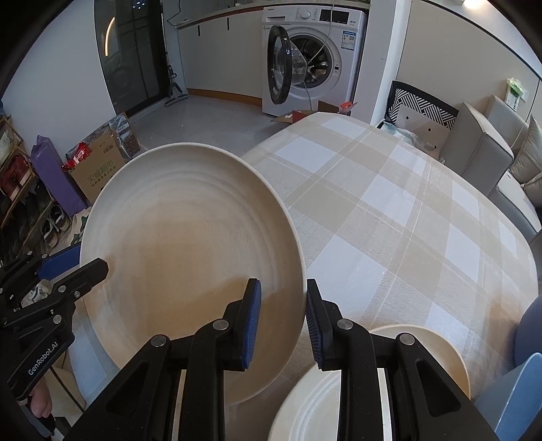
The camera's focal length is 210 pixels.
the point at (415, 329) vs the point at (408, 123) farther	The point at (408, 123)
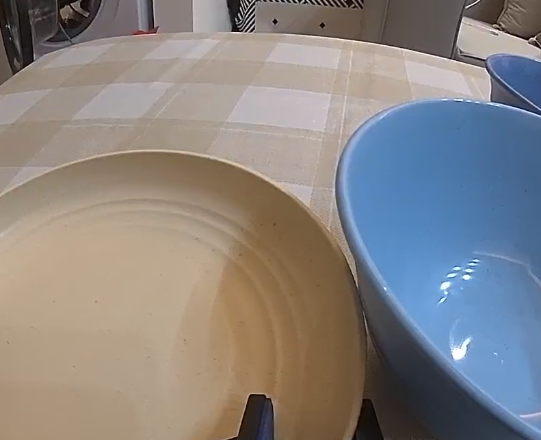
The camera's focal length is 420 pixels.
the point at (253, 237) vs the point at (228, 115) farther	The point at (228, 115)
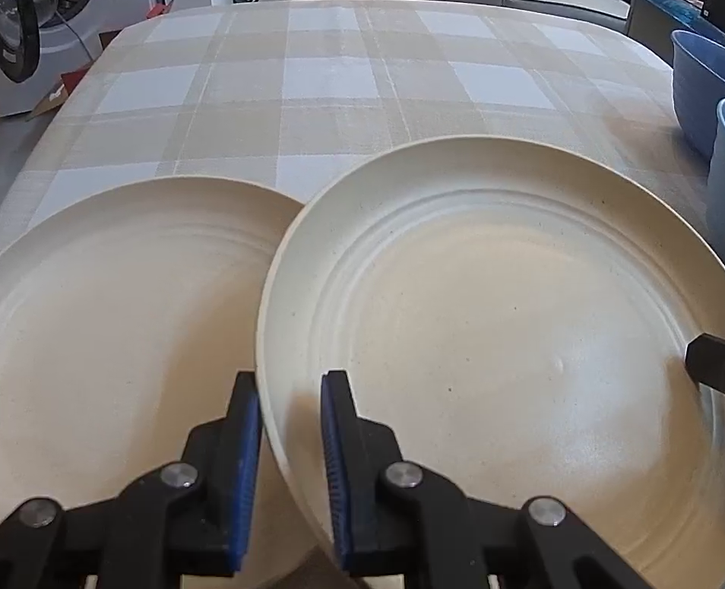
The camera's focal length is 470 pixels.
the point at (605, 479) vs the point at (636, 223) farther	The point at (636, 223)
